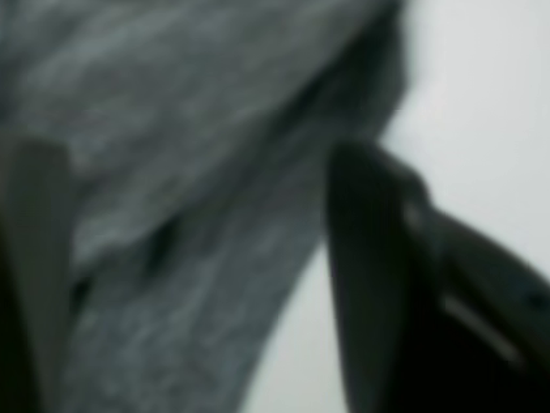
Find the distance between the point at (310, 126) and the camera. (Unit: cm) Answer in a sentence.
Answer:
From where the picture was taken, the point at (310, 126) is about 16.4 centimeters away.
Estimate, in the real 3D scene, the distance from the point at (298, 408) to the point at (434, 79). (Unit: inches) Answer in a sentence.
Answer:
The straight-line distance between the point at (298, 408) and the point at (434, 79) is 3.7 inches.
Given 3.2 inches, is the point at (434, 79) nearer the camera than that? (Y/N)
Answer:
N
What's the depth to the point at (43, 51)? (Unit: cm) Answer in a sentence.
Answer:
Along the camera's viewing axis, the point at (43, 51) is 14.7 centimeters out.
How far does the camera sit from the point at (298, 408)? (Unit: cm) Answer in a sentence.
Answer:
The point at (298, 408) appears at a camera distance of 16.9 centimeters.
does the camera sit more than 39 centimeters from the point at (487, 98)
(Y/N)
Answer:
N
